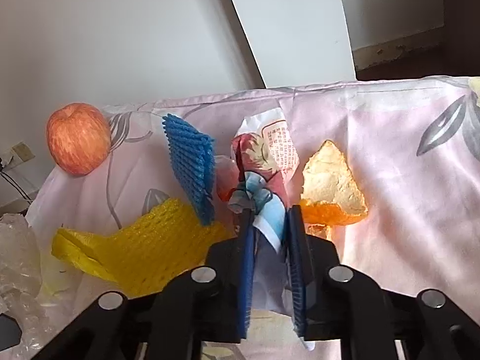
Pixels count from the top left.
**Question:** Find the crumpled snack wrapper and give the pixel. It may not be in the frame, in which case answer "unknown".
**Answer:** [263, 158]

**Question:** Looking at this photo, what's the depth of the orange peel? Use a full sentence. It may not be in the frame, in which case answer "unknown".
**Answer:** The orange peel lies at roughly 19.8cm from the camera.

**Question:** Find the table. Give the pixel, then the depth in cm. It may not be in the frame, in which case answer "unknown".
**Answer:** [442, 168], 18.0cm

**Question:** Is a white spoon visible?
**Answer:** No

